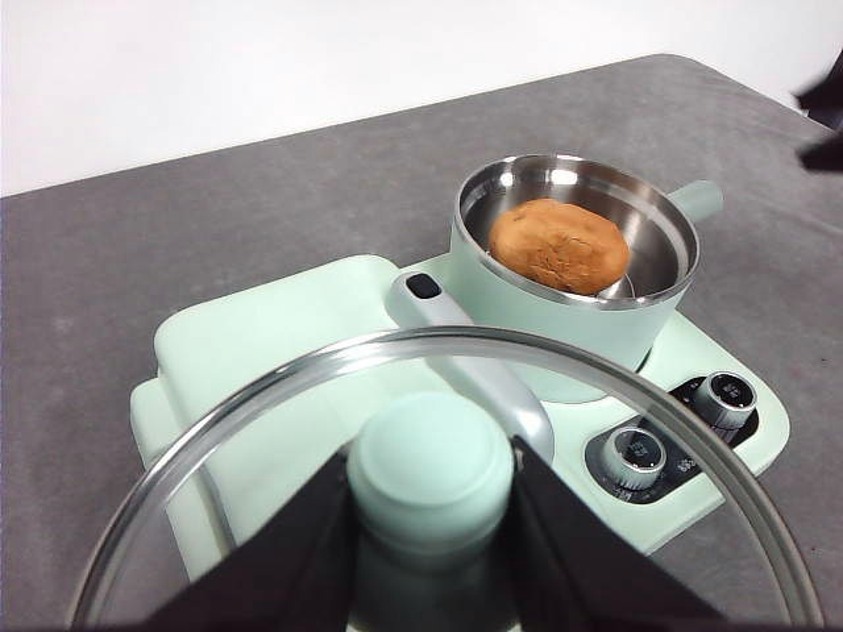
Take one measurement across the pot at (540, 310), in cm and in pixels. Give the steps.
Physical span: about 15.0 cm
Edges: (456, 211), (690, 281)
Apparent span = sqrt((690 - 456)^2 + (281 - 211)^2) = 244 px
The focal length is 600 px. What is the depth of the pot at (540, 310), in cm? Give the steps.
Depth = focal length * physical span / apparent span = 600 * 15.0 / 244 = 36.9 cm
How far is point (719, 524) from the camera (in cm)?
39.9
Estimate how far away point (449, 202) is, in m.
0.638
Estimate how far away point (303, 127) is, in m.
0.712
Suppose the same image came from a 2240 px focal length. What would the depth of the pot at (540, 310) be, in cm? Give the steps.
Depth = focal length * physical span / apparent span = 2240 * 15.0 / 244 = 137.7 cm
